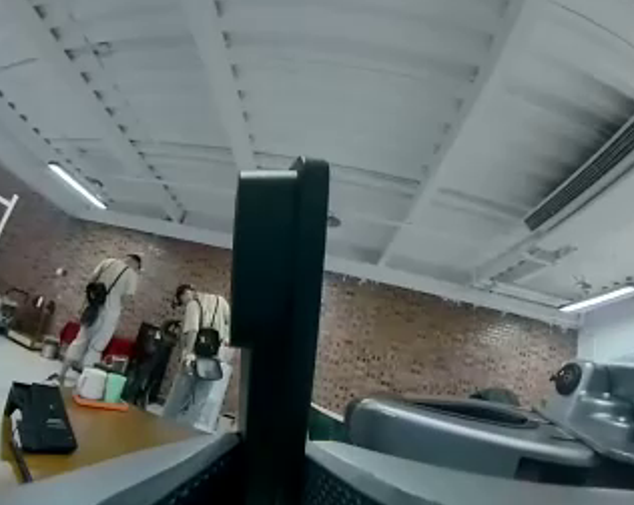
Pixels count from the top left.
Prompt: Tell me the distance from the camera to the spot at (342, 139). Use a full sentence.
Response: From where the picture was taken, the spot at (342, 139) is about 2.45 m away.

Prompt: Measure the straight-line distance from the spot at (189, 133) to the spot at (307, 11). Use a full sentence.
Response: The distance from the spot at (189, 133) to the spot at (307, 11) is 1.64 m.

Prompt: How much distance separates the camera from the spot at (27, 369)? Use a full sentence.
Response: The z-distance from the camera to the spot at (27, 369) is 2.63 m.

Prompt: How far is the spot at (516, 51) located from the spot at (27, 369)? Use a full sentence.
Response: The distance separating the spot at (516, 51) and the spot at (27, 369) is roughly 5.47 m.

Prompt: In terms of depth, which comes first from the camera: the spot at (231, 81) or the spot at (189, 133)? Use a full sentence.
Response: Of the spot at (231, 81) and the spot at (189, 133), the one in front from the camera's view is the spot at (231, 81).

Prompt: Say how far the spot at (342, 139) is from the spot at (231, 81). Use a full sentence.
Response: As the crow flies, the spot at (342, 139) to the spot at (231, 81) is 0.98 m.

